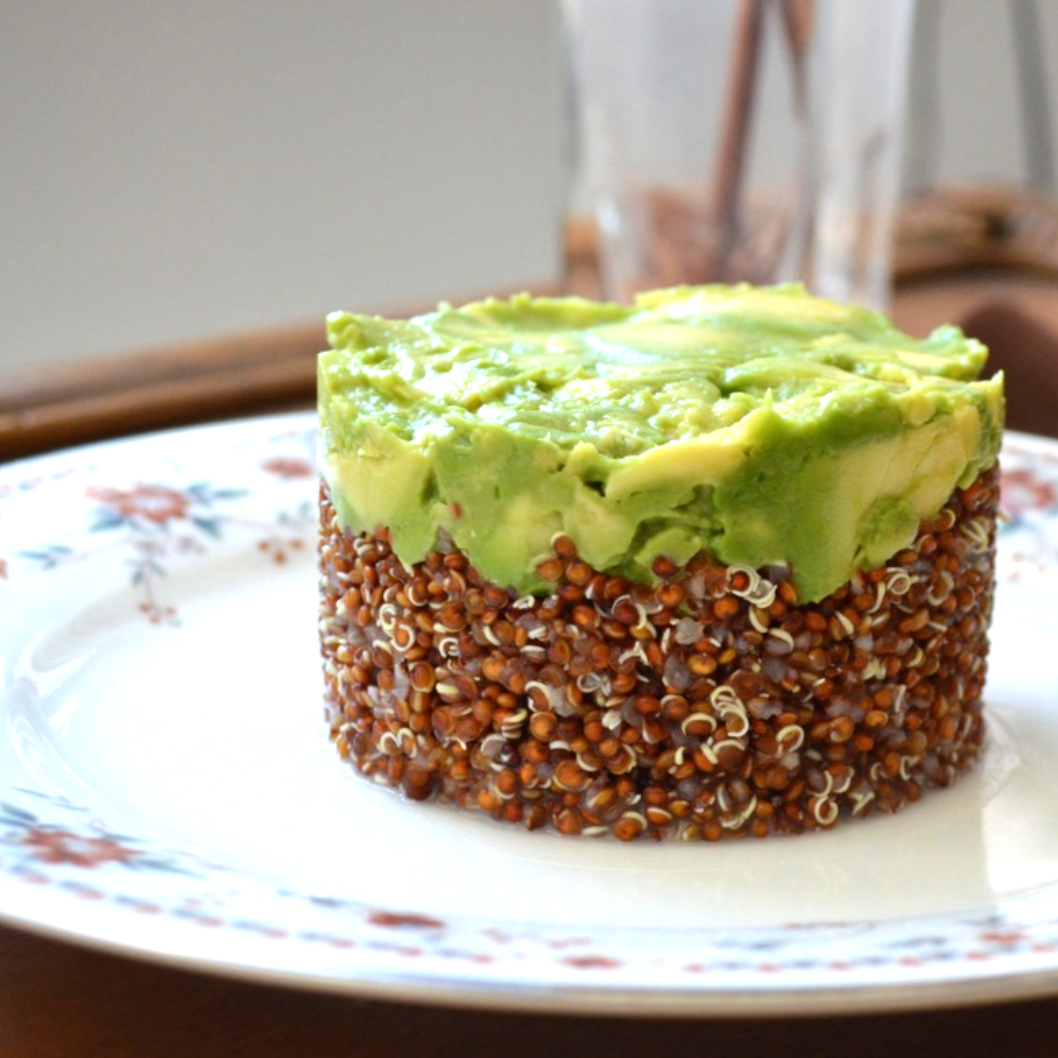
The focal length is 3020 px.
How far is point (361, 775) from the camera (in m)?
0.38
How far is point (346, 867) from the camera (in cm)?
35.1
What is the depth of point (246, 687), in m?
0.40
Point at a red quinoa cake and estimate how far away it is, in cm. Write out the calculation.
Position in the image: (656, 558)
Edges: (323, 547), (989, 569)
Size in the image = √((989 − 323)² + (569 − 547)²) = 666 px
Physical size ≈ 8.0 cm
Depth = focal length × physical size ÷ size in the image = 3020 × 8.0 ÷ 666 = 36.3 cm
